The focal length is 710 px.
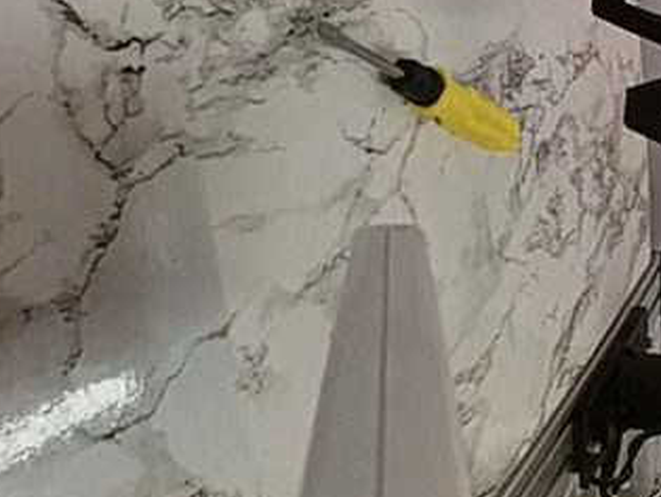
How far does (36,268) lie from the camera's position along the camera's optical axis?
144 mm

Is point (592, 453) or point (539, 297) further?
point (592, 453)

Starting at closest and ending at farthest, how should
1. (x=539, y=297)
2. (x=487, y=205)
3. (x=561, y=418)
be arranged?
(x=487, y=205) → (x=539, y=297) → (x=561, y=418)

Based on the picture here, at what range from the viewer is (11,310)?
0.139 m

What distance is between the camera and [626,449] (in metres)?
0.539

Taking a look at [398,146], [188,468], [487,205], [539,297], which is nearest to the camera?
[188,468]

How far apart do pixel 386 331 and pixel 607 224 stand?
0.457 m

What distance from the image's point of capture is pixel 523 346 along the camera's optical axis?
36.8 cm

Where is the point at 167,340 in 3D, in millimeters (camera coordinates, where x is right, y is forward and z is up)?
(-41, 174, -23)

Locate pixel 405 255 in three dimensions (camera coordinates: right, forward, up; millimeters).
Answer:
(13, 119, -1)

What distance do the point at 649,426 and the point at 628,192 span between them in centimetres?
19.3

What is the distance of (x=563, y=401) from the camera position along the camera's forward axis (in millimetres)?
436

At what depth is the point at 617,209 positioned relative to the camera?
1.743ft

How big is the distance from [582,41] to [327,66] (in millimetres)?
286

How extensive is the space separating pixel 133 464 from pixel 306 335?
7.3 centimetres

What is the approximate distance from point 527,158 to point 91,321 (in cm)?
26.9

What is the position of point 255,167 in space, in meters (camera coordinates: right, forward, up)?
(-0.021, 0.198, 0.023)

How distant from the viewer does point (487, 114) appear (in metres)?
0.280

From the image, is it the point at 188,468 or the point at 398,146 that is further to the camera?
the point at 398,146

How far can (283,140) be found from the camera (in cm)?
20.6

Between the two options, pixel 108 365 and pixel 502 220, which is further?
pixel 502 220

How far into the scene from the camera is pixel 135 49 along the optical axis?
161mm
